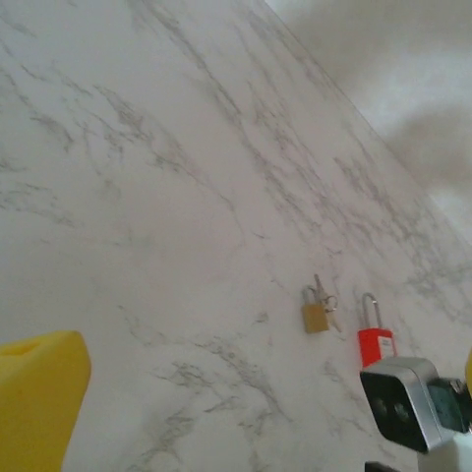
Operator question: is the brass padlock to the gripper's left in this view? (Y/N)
N.
